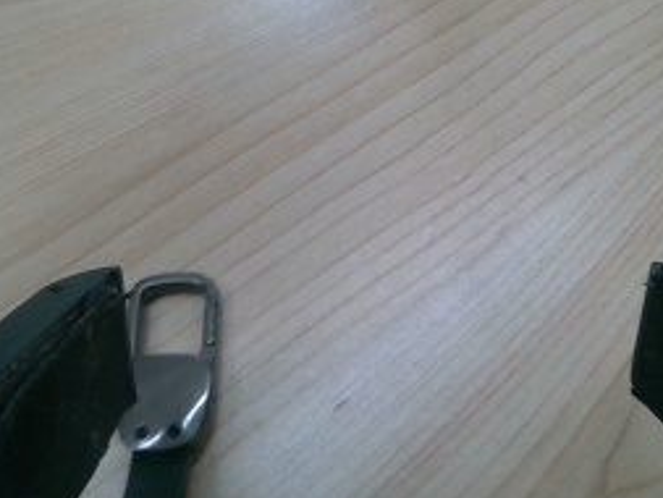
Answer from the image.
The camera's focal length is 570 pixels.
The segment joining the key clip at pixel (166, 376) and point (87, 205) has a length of 6 cm.
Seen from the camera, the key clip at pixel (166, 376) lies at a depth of 13 cm.
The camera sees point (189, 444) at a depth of 12 cm.
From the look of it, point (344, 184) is 16 cm from the camera.
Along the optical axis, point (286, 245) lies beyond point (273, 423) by 2 cm.
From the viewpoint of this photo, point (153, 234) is 15 cm away.
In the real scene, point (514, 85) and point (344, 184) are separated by 6 cm, point to point.
